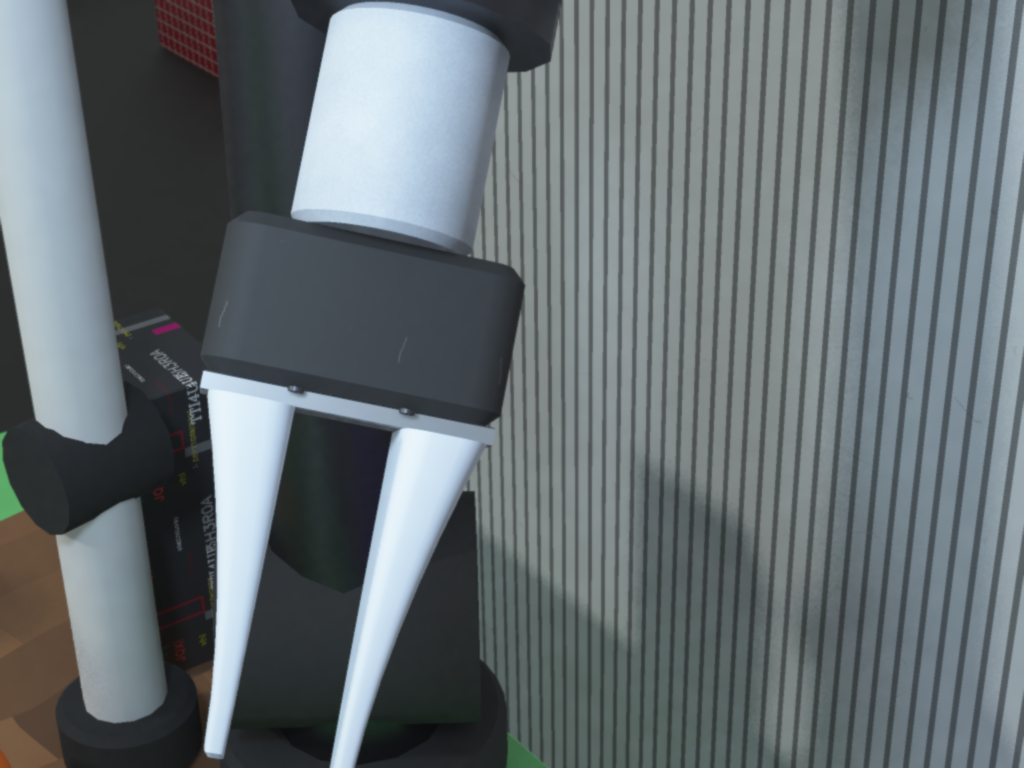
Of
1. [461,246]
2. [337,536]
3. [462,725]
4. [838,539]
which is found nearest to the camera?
[461,246]

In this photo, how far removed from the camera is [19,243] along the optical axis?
30.57 inches

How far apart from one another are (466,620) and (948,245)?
0.288m

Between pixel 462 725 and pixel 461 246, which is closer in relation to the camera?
pixel 461 246

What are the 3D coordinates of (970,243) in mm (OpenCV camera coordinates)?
(213, -65, 863)

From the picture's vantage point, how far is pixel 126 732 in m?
0.894

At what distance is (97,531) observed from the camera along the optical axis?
84.6 cm

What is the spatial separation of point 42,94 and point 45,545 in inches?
16.46

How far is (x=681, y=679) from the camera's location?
1.182 m

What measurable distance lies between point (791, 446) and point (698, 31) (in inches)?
9.08

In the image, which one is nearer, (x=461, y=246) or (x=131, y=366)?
(x=461, y=246)

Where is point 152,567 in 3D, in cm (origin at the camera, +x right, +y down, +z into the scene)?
(-18.4, 9.4, 94.8)

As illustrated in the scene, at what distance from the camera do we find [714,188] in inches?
39.44

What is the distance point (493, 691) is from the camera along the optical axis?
916 millimetres

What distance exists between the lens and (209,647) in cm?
99.2

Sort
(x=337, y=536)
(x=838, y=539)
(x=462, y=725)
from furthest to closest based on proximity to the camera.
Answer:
(x=838, y=539) → (x=462, y=725) → (x=337, y=536)

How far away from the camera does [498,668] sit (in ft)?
4.535

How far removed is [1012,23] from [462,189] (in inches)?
13.83

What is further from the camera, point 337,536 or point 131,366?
point 131,366

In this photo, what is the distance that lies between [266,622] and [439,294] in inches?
12.14

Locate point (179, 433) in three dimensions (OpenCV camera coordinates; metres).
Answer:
(-0.166, 0.025, 0.924)

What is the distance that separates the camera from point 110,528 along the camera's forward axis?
84.7cm

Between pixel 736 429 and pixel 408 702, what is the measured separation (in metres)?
0.299
